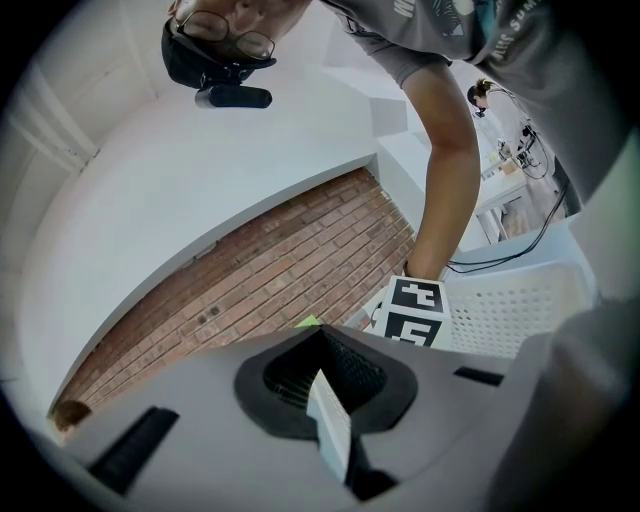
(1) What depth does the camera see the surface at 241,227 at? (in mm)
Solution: Estimated at 610 mm.
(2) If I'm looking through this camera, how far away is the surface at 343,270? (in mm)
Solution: Approximately 672 mm.
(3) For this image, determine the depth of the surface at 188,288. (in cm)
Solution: It's 50.6 cm away.
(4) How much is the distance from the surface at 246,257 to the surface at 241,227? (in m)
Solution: Close to 0.137 m.
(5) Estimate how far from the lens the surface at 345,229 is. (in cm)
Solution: Around 72.2 cm.
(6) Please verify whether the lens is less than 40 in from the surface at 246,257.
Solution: Yes
